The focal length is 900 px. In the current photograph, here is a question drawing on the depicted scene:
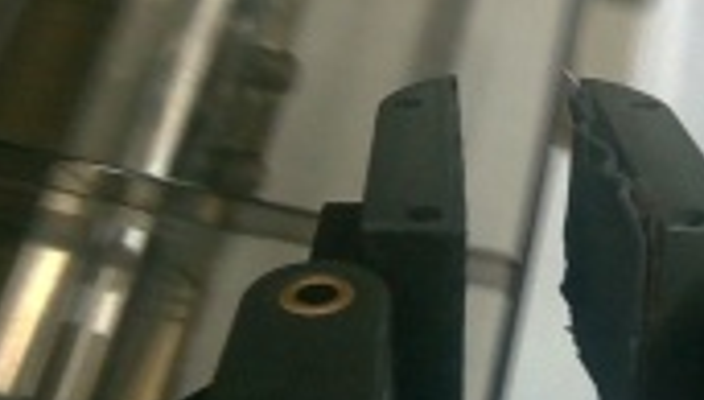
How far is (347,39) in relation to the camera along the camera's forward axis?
0.752 feet

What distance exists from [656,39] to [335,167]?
0.284 ft

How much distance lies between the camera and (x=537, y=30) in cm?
22.2

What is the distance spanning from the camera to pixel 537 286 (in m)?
0.20

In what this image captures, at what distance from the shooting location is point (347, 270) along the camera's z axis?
0.251 ft

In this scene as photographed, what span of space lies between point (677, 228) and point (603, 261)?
0.01 metres

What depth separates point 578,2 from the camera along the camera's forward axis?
0.732ft

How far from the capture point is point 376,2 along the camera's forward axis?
0.23 meters

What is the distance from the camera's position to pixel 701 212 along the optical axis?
7.7cm

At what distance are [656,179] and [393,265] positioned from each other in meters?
0.03

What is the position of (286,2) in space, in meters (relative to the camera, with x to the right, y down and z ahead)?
(-0.016, -0.050, 0.226)

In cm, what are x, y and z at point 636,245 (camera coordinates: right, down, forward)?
(2.5, 0.4, 7.8)

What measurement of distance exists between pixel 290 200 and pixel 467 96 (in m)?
0.05

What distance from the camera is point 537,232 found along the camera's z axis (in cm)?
20.6

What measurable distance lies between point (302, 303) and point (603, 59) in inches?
6.43

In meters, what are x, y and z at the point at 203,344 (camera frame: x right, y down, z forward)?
(-0.032, 0.031, 0.205)

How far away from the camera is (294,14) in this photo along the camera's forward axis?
0.23m

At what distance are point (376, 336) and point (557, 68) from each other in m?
0.16
